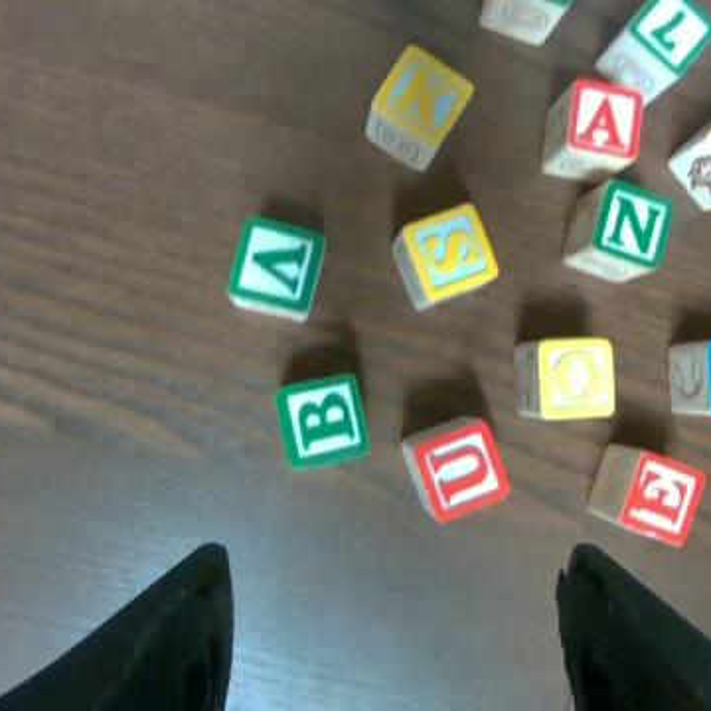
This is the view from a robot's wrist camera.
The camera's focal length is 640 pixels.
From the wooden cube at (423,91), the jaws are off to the left as seen in the photo.
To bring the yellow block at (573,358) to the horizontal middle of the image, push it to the left.
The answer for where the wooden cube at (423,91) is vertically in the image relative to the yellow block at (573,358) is up.
